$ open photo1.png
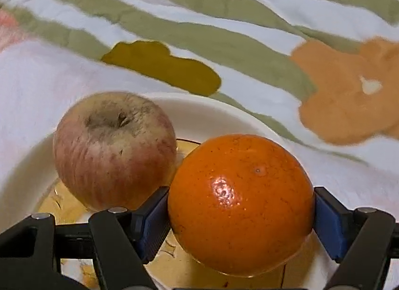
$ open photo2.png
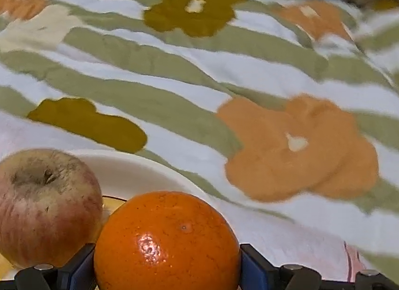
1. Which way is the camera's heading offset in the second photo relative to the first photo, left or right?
right
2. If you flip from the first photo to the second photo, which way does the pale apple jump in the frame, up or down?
down
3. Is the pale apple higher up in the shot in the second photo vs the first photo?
no
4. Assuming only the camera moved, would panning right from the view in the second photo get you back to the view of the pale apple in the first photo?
no
